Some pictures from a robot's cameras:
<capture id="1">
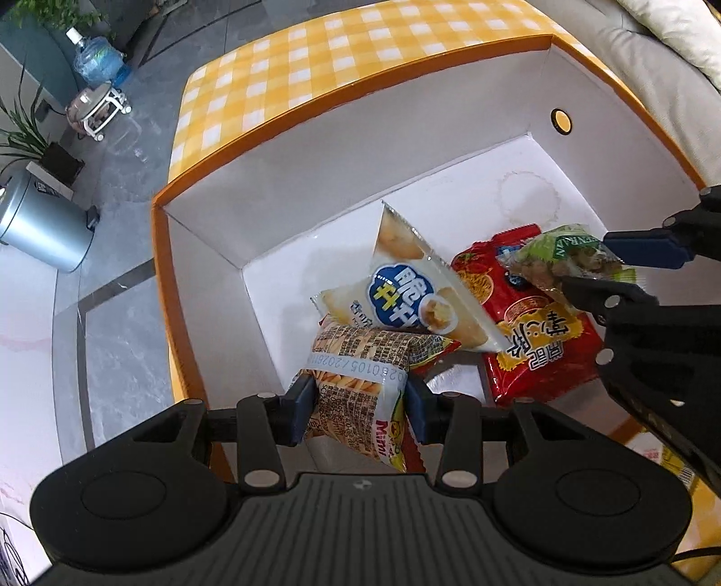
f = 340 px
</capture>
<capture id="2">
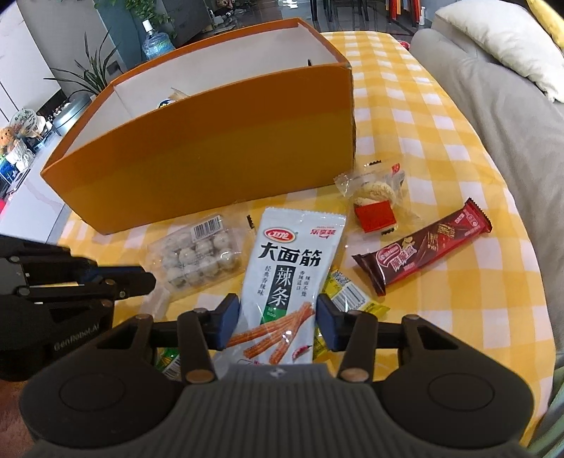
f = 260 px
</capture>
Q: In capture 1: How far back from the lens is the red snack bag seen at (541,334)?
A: The red snack bag seen at (541,334) appears at a camera distance of 0.182 m.
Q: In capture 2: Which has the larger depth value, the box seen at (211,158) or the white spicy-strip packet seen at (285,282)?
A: Given the box seen at (211,158) and the white spicy-strip packet seen at (285,282), the farther one from the lens is the box.
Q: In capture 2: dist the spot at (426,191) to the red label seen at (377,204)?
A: Going straight from the spot at (426,191) to the red label seen at (377,204) covers 0.075 m.
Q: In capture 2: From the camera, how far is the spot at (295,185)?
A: From where the picture was taken, the spot at (295,185) is about 0.234 m away.
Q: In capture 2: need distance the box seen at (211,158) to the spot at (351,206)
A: From the box seen at (211,158) to the spot at (351,206) it is 0.123 m.
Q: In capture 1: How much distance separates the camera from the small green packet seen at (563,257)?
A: Looking through the camera, the small green packet seen at (563,257) is about 0.147 m away.
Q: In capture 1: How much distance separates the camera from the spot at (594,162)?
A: The spot at (594,162) lies at roughly 0.198 m from the camera.
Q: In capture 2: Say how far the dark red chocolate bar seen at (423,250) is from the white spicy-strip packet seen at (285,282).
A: The vector from the dark red chocolate bar seen at (423,250) to the white spicy-strip packet seen at (285,282) has a length of 0.103 m.
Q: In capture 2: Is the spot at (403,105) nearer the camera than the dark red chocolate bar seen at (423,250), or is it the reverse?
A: In the depth comparison of the spot at (403,105) and the dark red chocolate bar seen at (423,250), the closer one is the dark red chocolate bar seen at (423,250).
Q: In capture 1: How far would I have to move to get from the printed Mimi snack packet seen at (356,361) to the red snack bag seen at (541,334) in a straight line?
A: The 3D distance between the printed Mimi snack packet seen at (356,361) and the red snack bag seen at (541,334) comes to 0.118 m.
